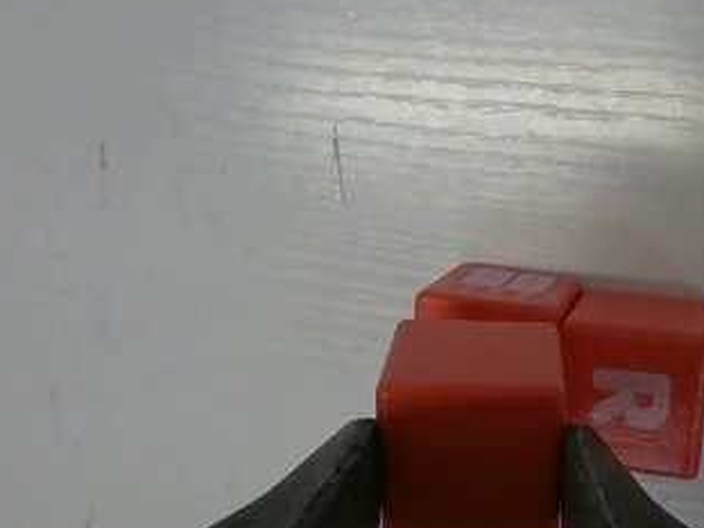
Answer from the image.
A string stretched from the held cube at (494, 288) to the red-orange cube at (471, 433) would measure 4.9 cm.
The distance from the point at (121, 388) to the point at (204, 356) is 2.9 cm.
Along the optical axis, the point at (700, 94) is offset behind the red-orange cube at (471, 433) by 3.7 cm.
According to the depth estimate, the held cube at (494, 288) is 18.2 cm from the camera.
